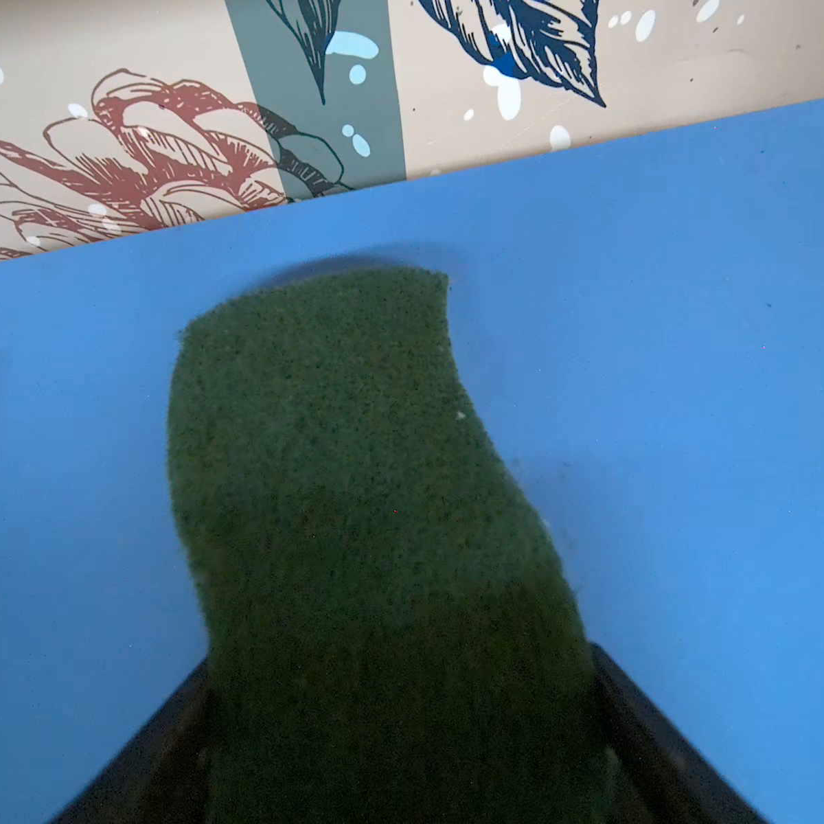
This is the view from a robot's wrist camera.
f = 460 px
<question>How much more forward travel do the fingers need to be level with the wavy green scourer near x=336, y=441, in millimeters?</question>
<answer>Roughly 19 millimeters.</answer>
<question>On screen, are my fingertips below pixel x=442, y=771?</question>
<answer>No.</answer>
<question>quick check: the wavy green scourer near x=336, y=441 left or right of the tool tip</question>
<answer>Left.</answer>
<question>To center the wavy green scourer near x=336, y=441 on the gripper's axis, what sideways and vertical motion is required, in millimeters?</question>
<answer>12 millimeters left and 39 millimeters up.</answer>
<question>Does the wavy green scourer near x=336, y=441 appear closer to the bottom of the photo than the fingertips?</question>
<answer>No.</answer>
